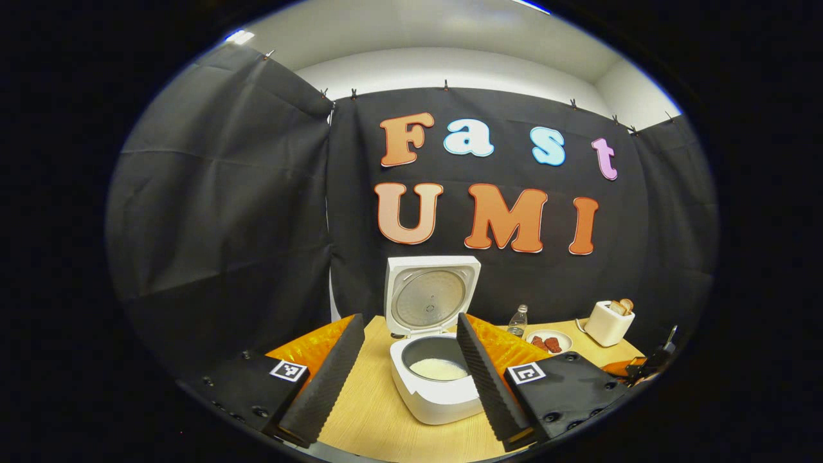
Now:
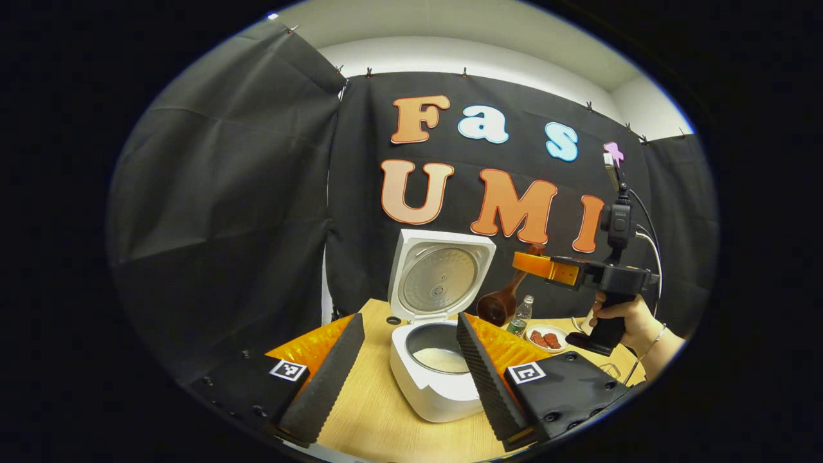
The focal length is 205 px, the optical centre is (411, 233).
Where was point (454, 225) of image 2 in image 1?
[448, 242]
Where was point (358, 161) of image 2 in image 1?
[352, 187]
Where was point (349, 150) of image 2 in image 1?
[343, 176]
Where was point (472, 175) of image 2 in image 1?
[462, 192]
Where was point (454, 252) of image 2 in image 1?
[439, 274]
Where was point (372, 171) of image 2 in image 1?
[367, 195]
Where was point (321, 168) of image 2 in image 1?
[318, 195]
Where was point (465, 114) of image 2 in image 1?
[450, 130]
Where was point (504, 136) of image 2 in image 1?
[490, 148]
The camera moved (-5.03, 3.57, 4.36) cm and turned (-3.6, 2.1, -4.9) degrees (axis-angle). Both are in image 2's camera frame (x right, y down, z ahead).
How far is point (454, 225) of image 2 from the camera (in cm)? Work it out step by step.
Match in image 1: (448, 242)
Lens distortion: small
With the camera's turn undone = (448, 242) rotated by (3.6, -2.1, 4.9) degrees = (440, 232)
Parallax in x = 440 - 454 = -14 px
Pixels from centre = 440 - 411 = 29 px
Depth = (focal length · move right - pixels from centre · move ahead) / parallax = (205 · (-5.03) - 29 · 4.36) / (-14) = (-1031.15 - 126.44) / (-14) = -1157.59 / (-14) = 82.7 cm
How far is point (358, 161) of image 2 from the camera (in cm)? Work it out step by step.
Match in image 1: (352, 187)
Lens distortion: too large to triangulate
Estimated depth ≈ 90.3 cm
